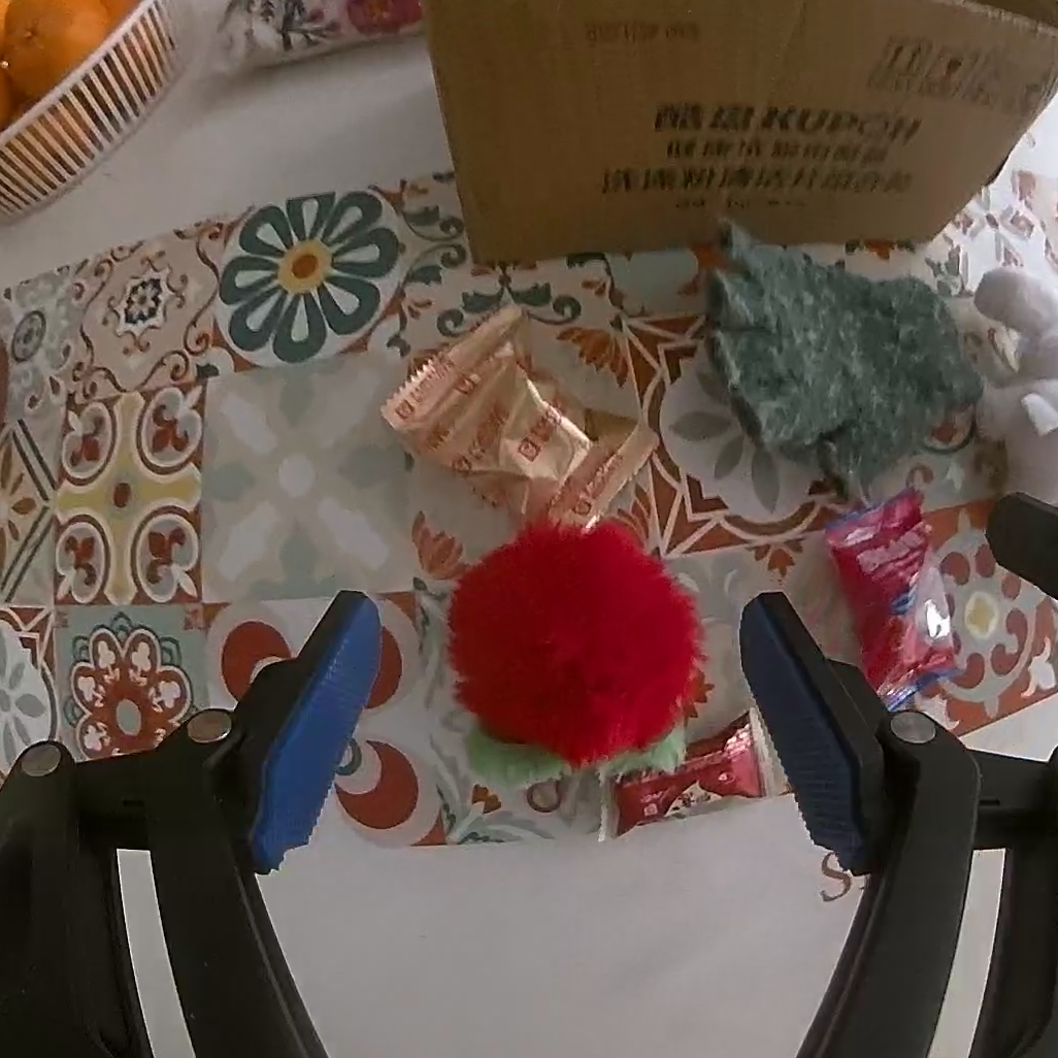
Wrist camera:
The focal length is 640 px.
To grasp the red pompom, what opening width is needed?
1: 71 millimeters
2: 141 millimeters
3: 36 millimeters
1
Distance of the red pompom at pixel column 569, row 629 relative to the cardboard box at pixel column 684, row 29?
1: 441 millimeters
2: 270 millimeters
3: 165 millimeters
3
